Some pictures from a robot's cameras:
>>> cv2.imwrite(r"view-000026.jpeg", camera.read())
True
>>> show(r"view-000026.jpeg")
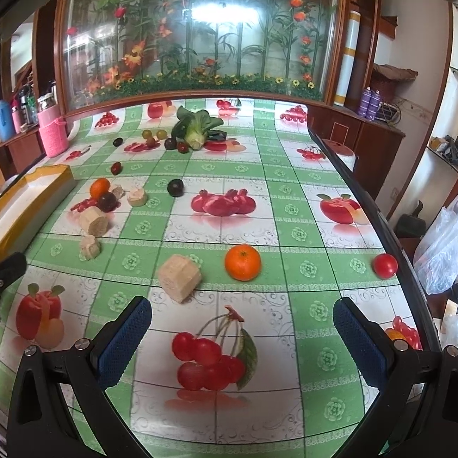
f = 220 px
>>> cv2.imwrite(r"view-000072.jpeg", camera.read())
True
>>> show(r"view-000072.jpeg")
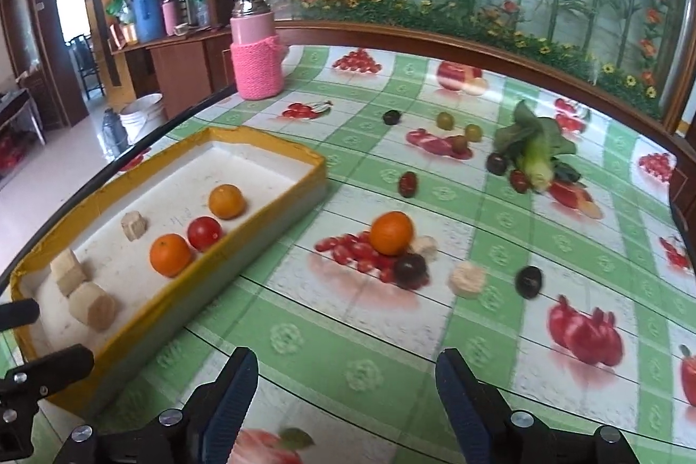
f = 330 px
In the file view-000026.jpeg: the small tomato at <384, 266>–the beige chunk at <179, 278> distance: 22 cm
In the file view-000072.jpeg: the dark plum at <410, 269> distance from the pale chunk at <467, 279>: 4 cm
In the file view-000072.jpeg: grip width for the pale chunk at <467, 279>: 3 cm
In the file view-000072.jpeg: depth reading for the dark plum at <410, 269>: 23 cm
